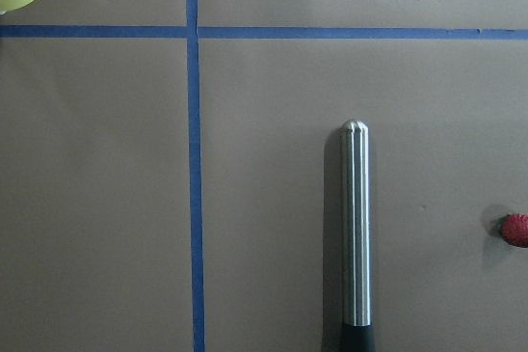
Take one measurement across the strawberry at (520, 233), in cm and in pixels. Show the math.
True size ≈ 2.8 cm
Edges: (520, 214), (520, 246)
Apparent size = 246 − 214 = 32 px
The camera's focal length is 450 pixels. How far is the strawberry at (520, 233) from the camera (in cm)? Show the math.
Depth = focal length × true size / apparent size = 450 × 2.8 / 32 = 39.4 cm
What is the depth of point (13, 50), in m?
0.360
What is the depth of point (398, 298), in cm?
40.4
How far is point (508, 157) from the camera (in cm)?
41.9
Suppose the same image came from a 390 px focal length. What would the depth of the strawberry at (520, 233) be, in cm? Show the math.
Depth = focal length × true size / apparent size = 390 × 2.8 / 32 = 34.1 cm
